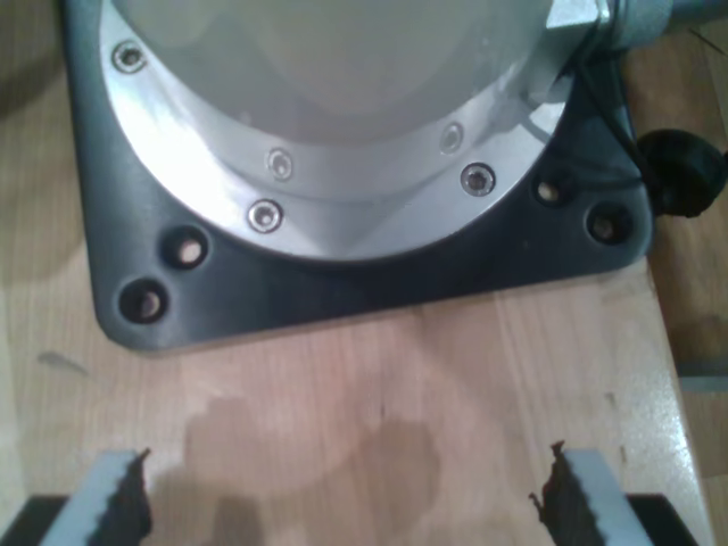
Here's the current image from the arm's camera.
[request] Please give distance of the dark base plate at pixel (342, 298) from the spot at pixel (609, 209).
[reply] 2.9 inches
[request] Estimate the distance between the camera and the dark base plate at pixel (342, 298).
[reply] 7.0 inches
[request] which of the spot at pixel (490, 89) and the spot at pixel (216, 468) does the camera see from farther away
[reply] The spot at pixel (216, 468)
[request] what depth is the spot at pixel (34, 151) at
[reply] 7.3 inches
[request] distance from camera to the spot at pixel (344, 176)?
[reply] 6.2 inches
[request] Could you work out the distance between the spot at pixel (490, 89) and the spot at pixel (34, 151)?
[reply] 4.8 inches
